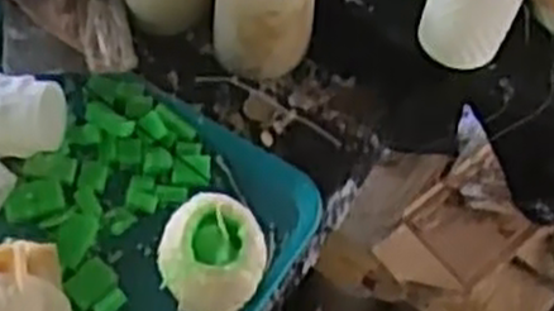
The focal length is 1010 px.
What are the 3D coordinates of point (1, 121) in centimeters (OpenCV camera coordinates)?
(-20.9, -2.5, 76.1)

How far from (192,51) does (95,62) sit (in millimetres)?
104

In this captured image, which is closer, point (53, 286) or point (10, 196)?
point (53, 286)

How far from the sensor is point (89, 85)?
33.40 inches

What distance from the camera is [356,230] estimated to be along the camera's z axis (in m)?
1.187

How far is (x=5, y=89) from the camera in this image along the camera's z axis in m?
0.770

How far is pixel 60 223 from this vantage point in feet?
2.561

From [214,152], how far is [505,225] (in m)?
0.445

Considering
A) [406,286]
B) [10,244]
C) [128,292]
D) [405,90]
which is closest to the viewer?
[10,244]

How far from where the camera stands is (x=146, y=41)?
0.897 metres

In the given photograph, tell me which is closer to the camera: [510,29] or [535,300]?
[510,29]

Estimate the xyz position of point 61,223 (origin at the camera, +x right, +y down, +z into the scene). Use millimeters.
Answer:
(-167, 53, 781)

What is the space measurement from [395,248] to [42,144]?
0.466m

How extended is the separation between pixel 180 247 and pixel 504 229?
54.4cm

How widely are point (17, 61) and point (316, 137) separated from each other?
0.844 feet

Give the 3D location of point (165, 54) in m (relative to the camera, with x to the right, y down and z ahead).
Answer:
(-0.100, -0.090, 0.894)

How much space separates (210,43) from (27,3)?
0.165 metres

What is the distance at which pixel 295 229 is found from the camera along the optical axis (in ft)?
2.610

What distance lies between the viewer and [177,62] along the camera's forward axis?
888 mm

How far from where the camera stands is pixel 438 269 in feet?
3.669

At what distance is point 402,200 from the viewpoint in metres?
1.192

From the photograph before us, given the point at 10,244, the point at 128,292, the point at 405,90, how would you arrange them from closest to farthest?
the point at 10,244 → the point at 128,292 → the point at 405,90

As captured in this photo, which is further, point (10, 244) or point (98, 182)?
point (98, 182)
